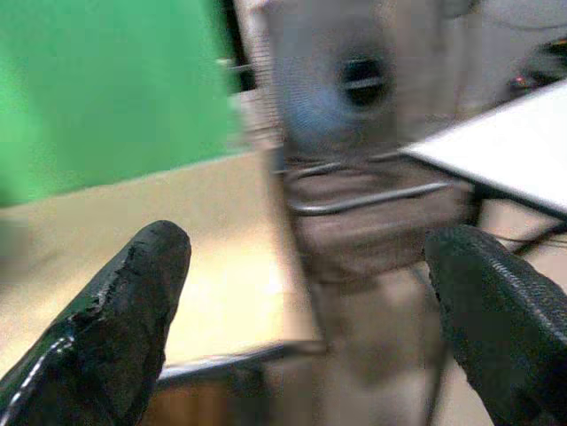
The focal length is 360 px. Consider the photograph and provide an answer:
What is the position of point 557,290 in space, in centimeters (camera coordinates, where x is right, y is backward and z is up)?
(5.0, -6.5, -1.5)

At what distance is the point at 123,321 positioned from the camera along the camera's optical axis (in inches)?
2.63

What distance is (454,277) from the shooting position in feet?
0.277

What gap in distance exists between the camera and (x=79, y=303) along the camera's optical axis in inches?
2.51

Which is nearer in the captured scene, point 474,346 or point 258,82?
point 474,346

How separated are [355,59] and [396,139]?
22.4 centimetres

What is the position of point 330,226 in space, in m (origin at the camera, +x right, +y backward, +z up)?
(0.105, -0.812, -0.040)

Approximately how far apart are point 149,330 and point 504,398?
0.232ft

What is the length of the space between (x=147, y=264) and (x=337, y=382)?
95.2 cm

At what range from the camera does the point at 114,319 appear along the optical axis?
0.065 meters

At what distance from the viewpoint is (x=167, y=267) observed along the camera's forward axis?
3.31 inches

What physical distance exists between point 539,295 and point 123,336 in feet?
0.248

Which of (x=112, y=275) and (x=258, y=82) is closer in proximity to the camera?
(x=112, y=275)

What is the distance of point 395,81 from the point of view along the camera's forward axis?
0.856 meters

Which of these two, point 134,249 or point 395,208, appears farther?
point 395,208

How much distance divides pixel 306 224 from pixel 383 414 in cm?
46.6

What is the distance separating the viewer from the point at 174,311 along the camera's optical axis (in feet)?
0.280

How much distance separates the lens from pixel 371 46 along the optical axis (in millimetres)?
825

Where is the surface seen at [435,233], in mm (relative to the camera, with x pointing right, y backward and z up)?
(40, -95, -7)

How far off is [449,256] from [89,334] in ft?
0.255

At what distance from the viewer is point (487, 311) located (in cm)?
7.2
